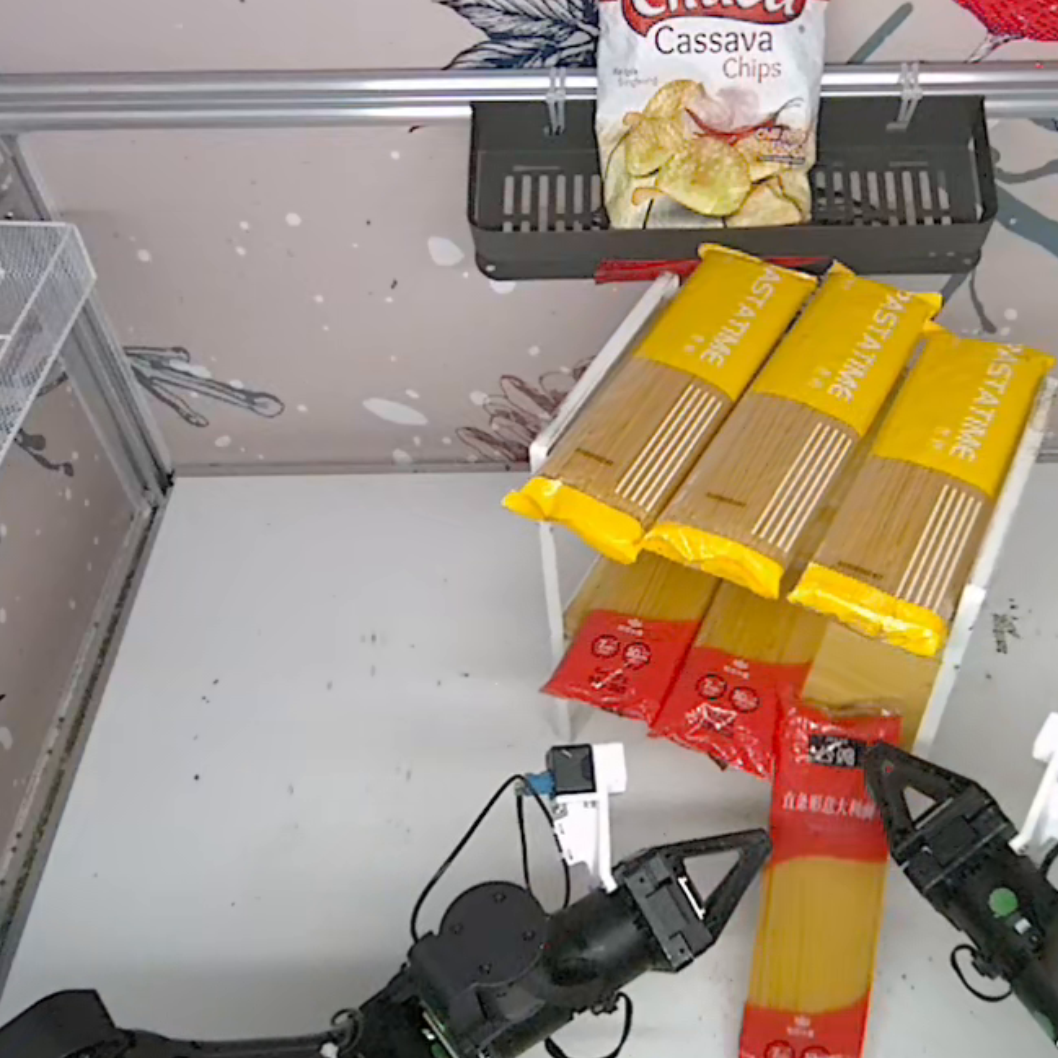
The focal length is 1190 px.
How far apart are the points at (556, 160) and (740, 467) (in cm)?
36.4
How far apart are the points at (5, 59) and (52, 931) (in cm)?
69.2
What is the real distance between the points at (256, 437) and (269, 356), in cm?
11.1
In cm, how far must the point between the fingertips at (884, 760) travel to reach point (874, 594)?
14.0
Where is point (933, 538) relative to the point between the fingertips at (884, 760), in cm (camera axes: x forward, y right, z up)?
-5.9, 1.8, 14.1
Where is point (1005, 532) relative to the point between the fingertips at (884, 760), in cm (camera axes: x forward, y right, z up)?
-5.7, 6.1, 14.5
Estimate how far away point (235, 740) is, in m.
1.038
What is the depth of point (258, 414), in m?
1.230
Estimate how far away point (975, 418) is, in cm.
76.6
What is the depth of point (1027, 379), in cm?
79.2
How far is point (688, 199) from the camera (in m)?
0.886
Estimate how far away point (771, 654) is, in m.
0.863
